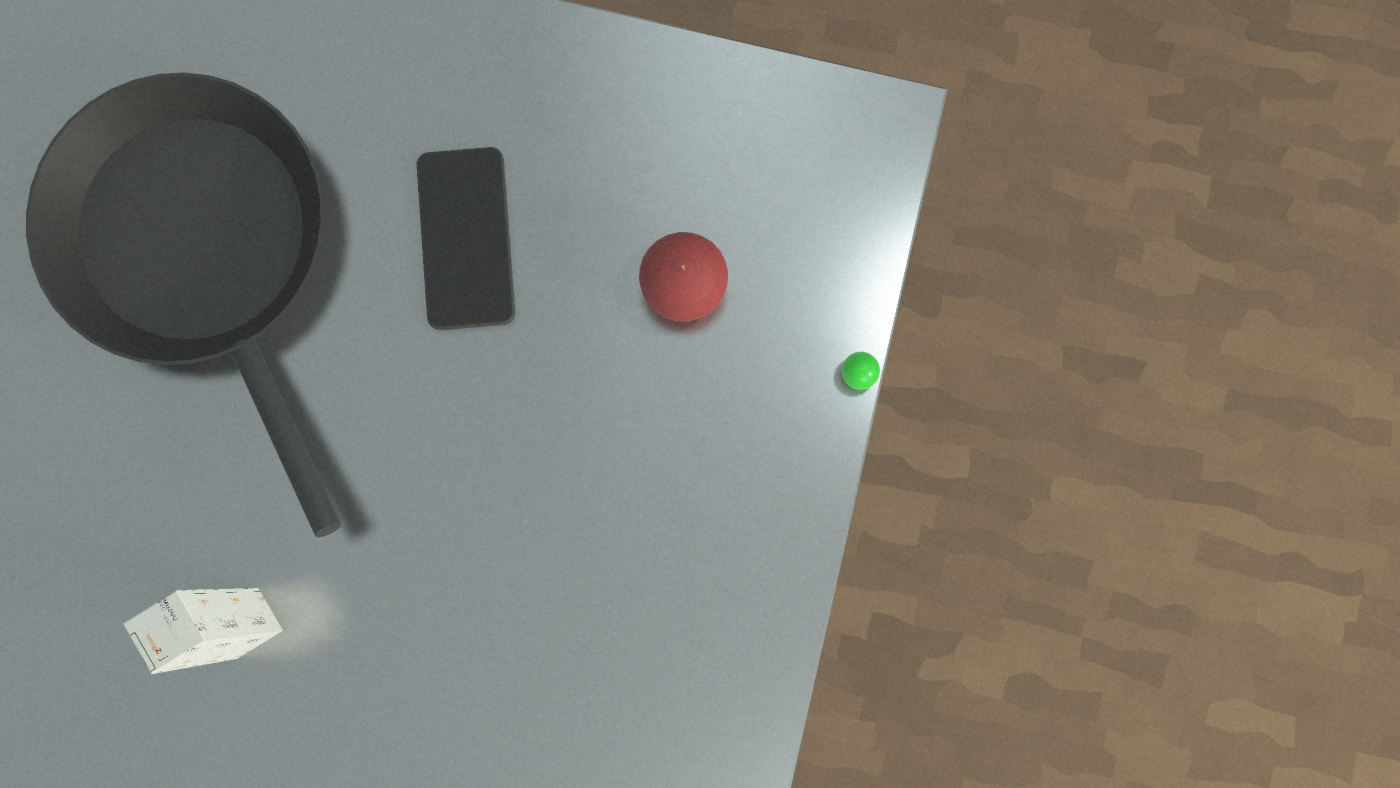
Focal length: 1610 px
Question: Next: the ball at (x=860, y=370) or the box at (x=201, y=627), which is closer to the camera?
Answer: The box.

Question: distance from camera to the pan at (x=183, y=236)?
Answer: Around 1.34 m.

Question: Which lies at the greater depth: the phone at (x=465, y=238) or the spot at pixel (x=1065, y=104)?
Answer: The spot at pixel (x=1065, y=104).

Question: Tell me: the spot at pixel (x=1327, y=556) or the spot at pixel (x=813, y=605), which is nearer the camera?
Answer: The spot at pixel (x=813, y=605).

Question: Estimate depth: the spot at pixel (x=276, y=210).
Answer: Around 1.34 m.

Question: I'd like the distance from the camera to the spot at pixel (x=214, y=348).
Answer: Around 1.30 m.

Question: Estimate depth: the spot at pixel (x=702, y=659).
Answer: Around 1.30 m.

